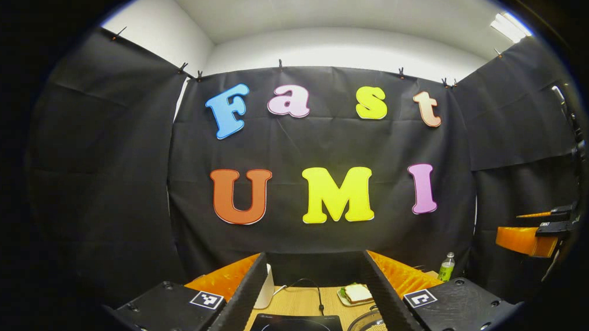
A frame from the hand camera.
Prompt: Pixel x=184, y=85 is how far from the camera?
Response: 94.8 cm

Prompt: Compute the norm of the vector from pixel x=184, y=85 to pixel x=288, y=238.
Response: 120.1 cm

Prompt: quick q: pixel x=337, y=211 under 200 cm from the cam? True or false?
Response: True

